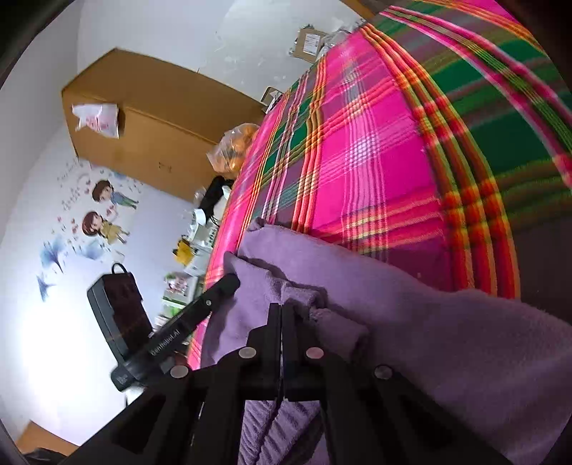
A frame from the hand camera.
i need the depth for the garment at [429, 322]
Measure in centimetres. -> It's about 6.5 cm away.
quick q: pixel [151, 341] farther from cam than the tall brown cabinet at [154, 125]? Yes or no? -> no
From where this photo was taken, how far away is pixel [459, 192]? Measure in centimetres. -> It's about 7.4 cm away.
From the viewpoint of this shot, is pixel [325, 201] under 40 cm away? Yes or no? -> yes
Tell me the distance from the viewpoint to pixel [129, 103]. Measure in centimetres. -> The camera is 77.6 cm from pixel [129, 103].
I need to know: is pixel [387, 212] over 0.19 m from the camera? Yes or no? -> no
